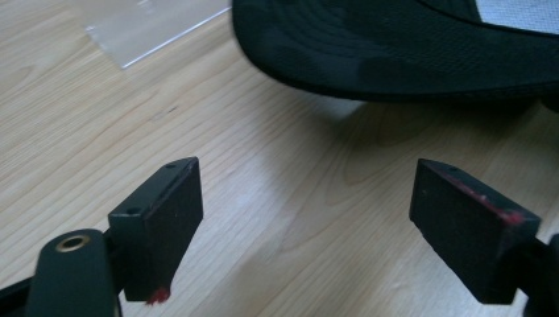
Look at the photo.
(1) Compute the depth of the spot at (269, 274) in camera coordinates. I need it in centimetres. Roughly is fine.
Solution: 12 centimetres.
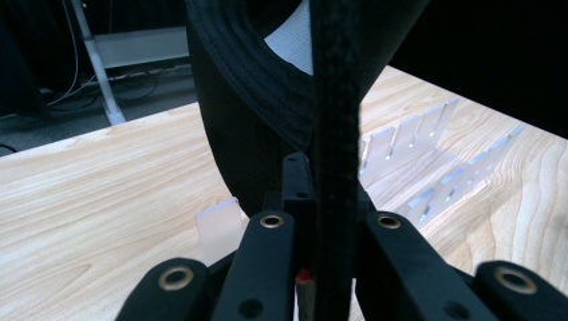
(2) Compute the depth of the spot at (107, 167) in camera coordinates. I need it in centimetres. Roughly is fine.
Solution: 28 centimetres.
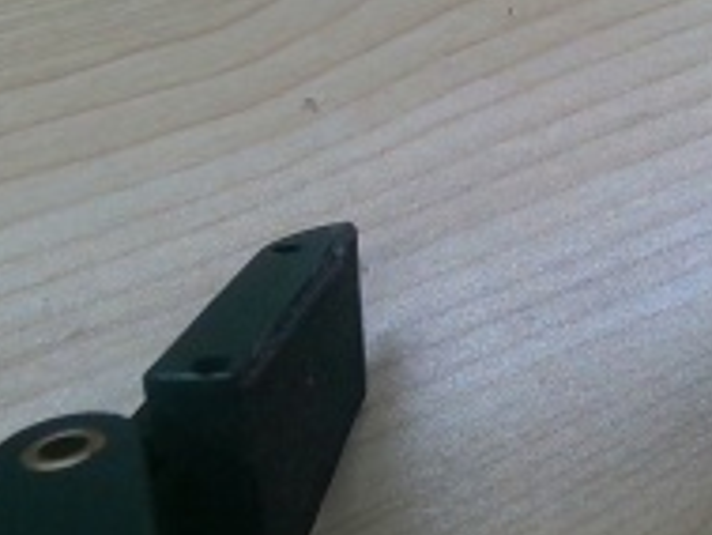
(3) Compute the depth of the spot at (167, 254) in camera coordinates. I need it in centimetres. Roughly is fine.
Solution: 12 centimetres.
